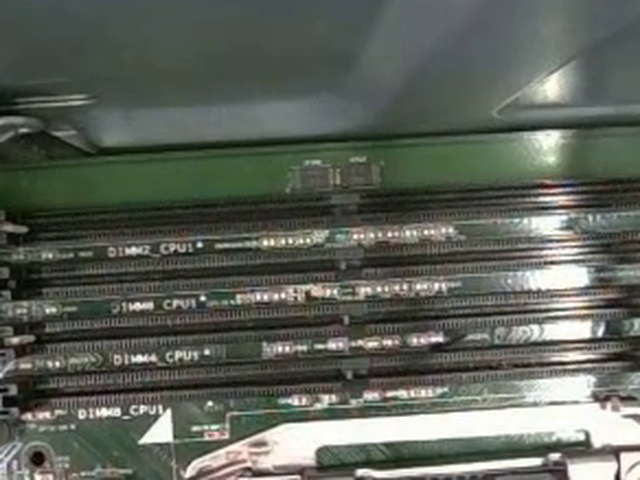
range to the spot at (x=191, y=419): 164 millimetres
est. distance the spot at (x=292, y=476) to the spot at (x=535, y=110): 81 millimetres
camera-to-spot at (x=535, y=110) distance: 164 millimetres
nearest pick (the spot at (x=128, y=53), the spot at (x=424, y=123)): the spot at (x=128, y=53)
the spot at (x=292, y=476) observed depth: 160 millimetres
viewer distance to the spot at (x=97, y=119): 152 millimetres
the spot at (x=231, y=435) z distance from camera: 164 millimetres
